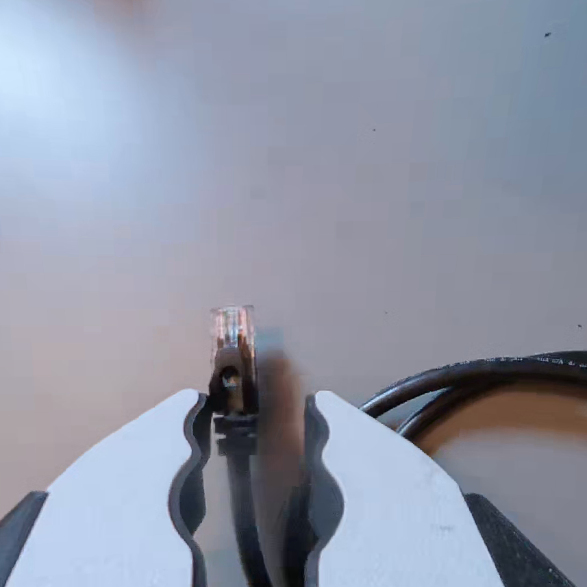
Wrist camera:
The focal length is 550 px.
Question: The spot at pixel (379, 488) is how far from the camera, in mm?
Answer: ~91 millimetres

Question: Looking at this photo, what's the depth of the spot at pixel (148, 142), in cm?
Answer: ~17.9 centimetres

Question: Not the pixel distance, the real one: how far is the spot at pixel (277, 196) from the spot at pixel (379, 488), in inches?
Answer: ~4.0 inches

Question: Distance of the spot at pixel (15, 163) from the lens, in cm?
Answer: ~18.1 centimetres

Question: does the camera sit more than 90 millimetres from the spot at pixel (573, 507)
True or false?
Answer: True

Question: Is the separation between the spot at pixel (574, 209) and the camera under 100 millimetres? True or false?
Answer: False

